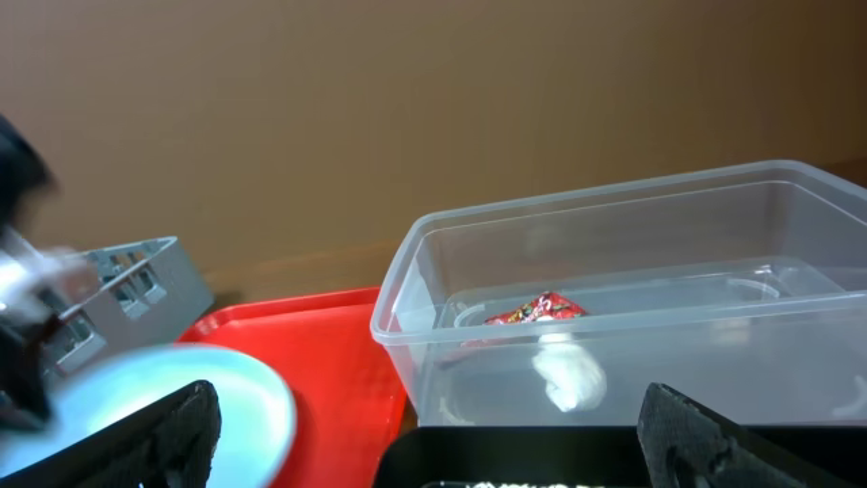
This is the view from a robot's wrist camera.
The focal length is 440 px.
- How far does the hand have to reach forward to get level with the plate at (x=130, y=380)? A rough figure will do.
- 0.23 meters.
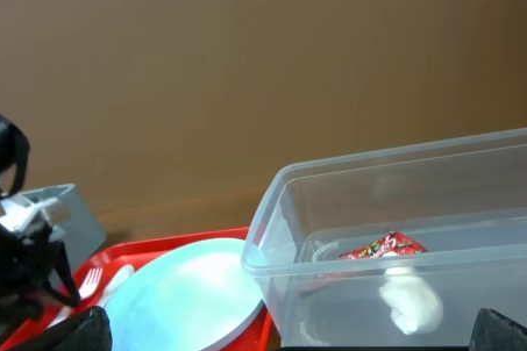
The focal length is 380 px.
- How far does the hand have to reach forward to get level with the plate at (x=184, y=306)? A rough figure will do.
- 0.24 meters.
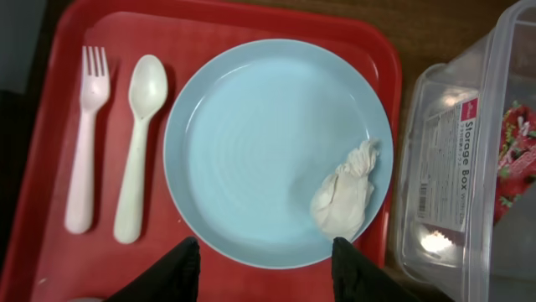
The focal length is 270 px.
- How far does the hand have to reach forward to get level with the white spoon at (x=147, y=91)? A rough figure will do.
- 0.16 meters.
